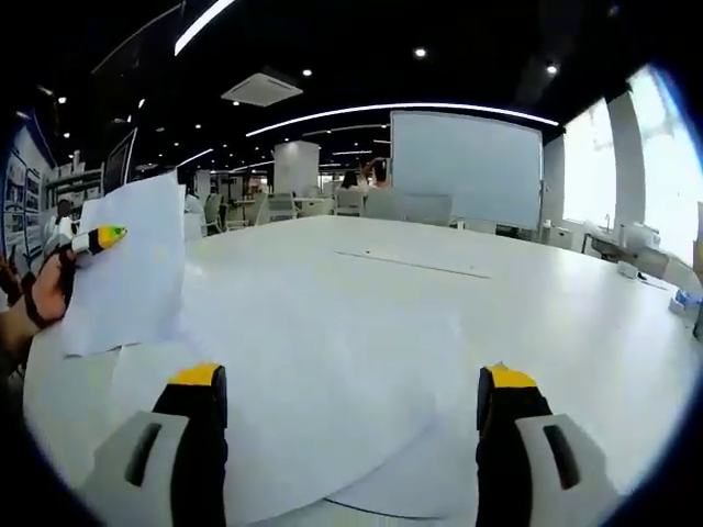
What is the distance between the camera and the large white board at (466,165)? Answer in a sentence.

The large white board at (466,165) appears at a camera distance of 1.04 m.

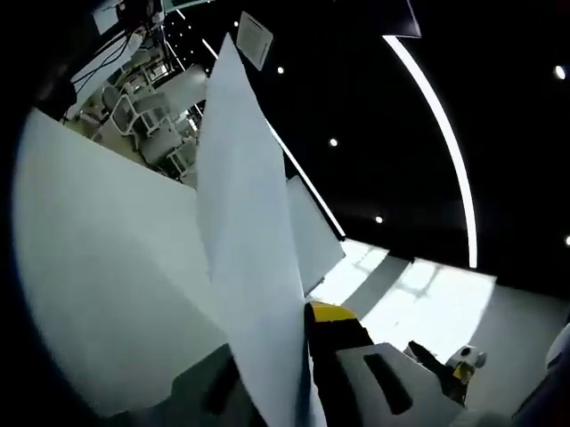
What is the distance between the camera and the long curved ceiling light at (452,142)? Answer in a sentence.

The long curved ceiling light at (452,142) appears at a camera distance of 1.19 m.

